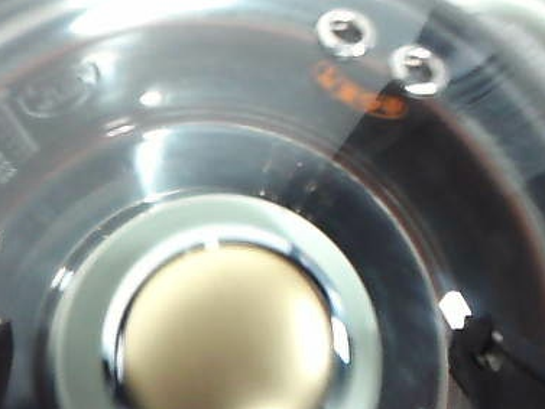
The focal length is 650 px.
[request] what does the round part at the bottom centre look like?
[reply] it's a smooth gold-beige disc with a shiny rim and a pale grey-green ring around it.
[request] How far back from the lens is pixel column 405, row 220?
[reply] 25.1 cm
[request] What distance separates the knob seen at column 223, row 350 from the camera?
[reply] 12.4 cm
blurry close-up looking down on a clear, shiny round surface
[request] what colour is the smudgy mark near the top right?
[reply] orange
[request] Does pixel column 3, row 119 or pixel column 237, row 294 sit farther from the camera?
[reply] Pixel column 3, row 119
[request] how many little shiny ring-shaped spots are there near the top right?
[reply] two of them
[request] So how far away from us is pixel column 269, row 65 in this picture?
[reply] 22.5 cm
